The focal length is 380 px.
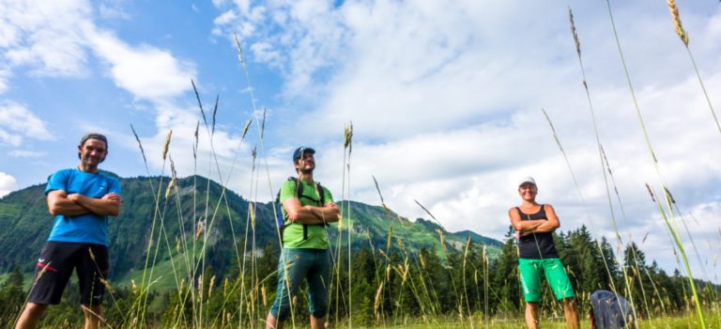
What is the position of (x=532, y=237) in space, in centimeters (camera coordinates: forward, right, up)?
(479, 216, -91)

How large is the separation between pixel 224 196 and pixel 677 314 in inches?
584

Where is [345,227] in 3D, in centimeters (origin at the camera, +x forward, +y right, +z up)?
(283, -11, -47)

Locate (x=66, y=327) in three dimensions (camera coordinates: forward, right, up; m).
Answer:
(7.09, -5.45, -3.01)

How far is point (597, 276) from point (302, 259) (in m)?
49.4

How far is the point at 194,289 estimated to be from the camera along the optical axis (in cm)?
216

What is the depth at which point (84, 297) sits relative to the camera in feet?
10.5

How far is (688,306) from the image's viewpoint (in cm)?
333

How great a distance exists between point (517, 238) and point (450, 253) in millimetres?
2255

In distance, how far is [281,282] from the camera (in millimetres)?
3520

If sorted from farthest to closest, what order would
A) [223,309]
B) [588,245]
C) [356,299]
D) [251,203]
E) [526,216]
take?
[588,245] > [356,299] > [526,216] > [223,309] > [251,203]

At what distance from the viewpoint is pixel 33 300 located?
10.1 feet

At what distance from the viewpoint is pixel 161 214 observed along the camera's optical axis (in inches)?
97.0

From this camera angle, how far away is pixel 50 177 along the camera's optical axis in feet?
11.5

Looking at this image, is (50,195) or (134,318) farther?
(50,195)

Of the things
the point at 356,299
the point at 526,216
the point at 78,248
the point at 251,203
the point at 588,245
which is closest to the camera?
the point at 251,203

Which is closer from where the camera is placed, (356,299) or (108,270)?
(108,270)

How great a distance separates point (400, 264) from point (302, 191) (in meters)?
1.40

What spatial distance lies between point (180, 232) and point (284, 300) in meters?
1.24

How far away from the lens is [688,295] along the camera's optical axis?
4238 mm

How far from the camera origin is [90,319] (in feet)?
10.0

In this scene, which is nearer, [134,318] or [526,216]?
[134,318]

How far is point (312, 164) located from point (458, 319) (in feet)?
6.94
